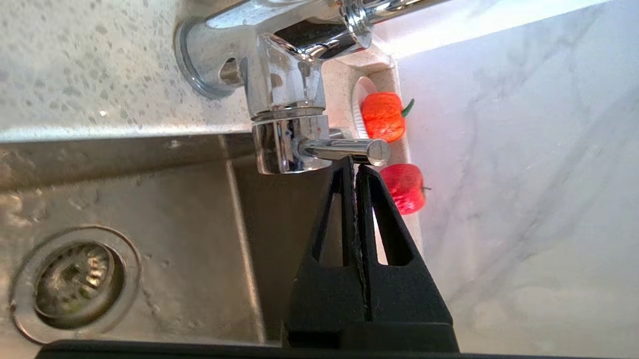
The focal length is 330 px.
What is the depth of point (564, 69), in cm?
44.5
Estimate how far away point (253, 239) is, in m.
0.550
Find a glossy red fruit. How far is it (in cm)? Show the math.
Position in the image: (402, 176)
Edges: (396, 164), (418, 209)
Size in the image = sqrt((418 - 396)^2 + (209 - 164)^2) = 50 px
Real size: about 7.5 cm
Depth = focal length * real size / size in the image = 330 * 7.5 / 50 = 49.5 cm
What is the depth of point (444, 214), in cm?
54.0
